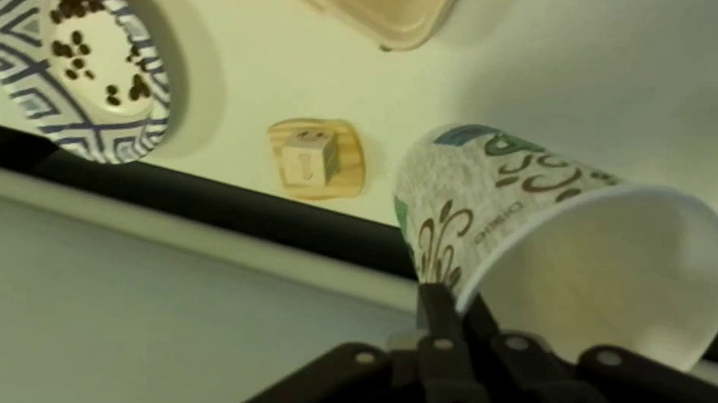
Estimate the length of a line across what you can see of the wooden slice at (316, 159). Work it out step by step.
Actual size ≈ 6.2 cm
Edges: (313, 119), (321, 200)
Size in pixels = √((321 − 313)² + (200 − 119)²) = 81 px
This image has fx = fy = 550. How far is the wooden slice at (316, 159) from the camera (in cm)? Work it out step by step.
Distance from the camera = focal length × actual size ÷ size in pixels = 550 × 6.2 ÷ 81 = 42.1 cm
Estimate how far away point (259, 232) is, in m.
0.521
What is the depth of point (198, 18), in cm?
38.0
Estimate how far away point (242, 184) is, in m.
0.462
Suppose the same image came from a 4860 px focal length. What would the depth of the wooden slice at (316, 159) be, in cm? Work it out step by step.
Distance from the camera = focal length × actual size ÷ size in pixels = 4860 × 6.2 ÷ 81 = 372.0 cm
